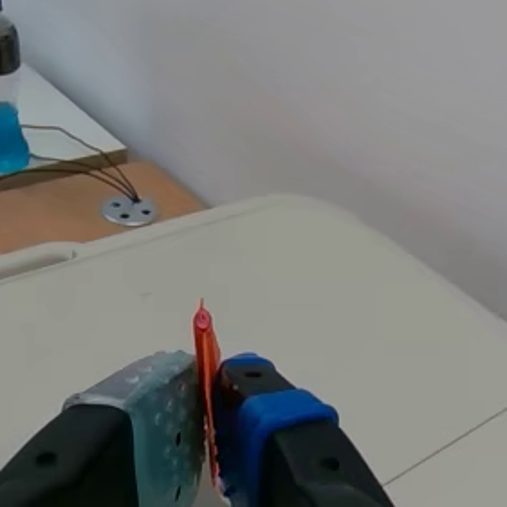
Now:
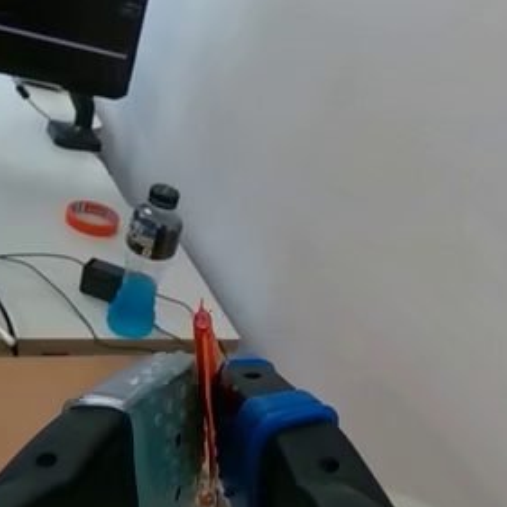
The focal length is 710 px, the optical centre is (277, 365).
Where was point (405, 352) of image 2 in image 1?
[275, 86]
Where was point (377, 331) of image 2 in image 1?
[245, 76]
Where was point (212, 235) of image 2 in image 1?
[66, 54]
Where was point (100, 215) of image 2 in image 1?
out of view
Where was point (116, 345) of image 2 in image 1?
out of view
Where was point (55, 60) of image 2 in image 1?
out of view
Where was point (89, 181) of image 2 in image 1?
out of view
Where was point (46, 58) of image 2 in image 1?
out of view
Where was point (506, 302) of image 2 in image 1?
out of view
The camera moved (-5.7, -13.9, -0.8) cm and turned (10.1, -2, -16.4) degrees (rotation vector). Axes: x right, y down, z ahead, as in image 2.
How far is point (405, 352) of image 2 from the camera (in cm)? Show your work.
Match in image 1: (275, 86)
Lens distortion: small
Corrected for the turn = (275, 86) rotated by (-10.1, 2, 16.4) degrees = (357, 234)
Shift in y = 234 - 352 = -118 px
Pixels from centre = 234 - 365 = -131 px
Depth = (focal length * move down - pixels from centre * move ahead) / shift = (710 * (-13.9) - (-131) * (-0.8)) / (-118) = (-9869 - 104.8) / (-118) = -9973.8 / (-118) = 84.5 cm
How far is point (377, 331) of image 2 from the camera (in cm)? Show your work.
Match in image 1: (245, 76)
Lens distortion: small
Corrected for the turn = (245, 76) rotated by (-10.1, 2, 16.4) degrees = (332, 218)
Shift in y = 218 - 331 = -113 px
Pixels from centre = 218 - 365 = -147 px
Depth = (focal length * move down - pixels from centre * move ahead) / shift = (710 * (-13.9) - (-147) * (-0.8)) / (-113) = (-9869 - 117.6) / (-113) = -9986.6 / (-113) = 88.4 cm
